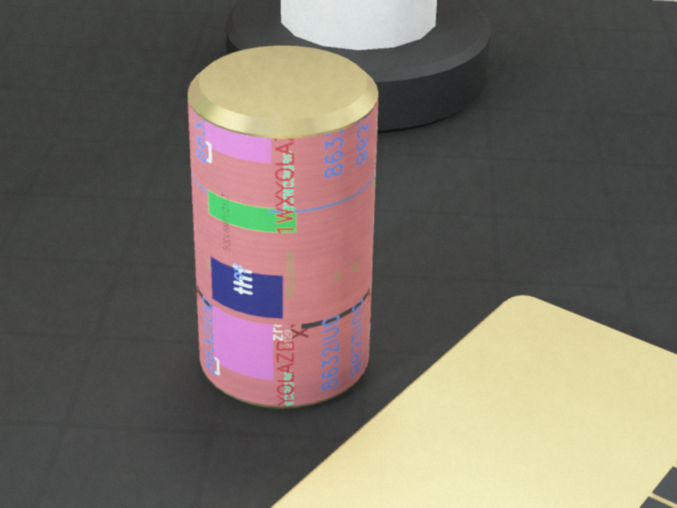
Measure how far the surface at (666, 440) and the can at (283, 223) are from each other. 0.156 metres
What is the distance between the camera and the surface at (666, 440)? 0.494 metres
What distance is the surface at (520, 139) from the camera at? 0.707 metres
